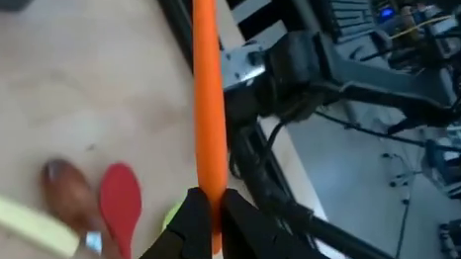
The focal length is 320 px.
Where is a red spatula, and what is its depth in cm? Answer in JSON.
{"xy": [119, 197], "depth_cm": 28.3}
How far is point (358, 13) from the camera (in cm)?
81.0
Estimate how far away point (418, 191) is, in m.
4.178
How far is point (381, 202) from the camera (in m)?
3.445
